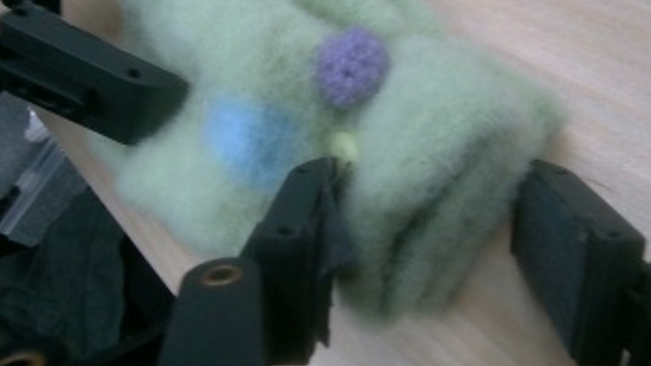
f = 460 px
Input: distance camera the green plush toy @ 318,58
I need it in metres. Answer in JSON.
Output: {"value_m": 0.097}
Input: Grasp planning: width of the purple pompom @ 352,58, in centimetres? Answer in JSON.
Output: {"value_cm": 1.6}
